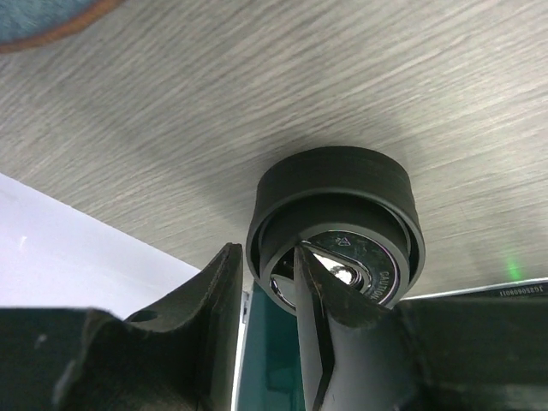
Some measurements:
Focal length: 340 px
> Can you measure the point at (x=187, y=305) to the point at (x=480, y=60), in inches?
Approx. 5.2in
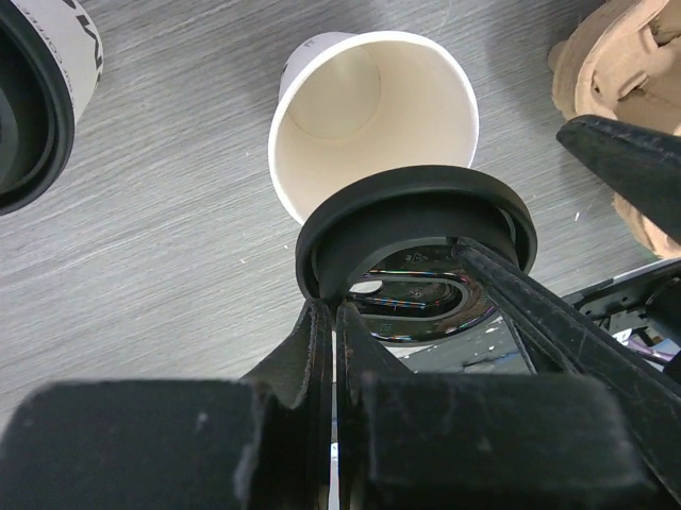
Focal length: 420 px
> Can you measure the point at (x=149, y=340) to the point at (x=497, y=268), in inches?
Approx. 12.4in
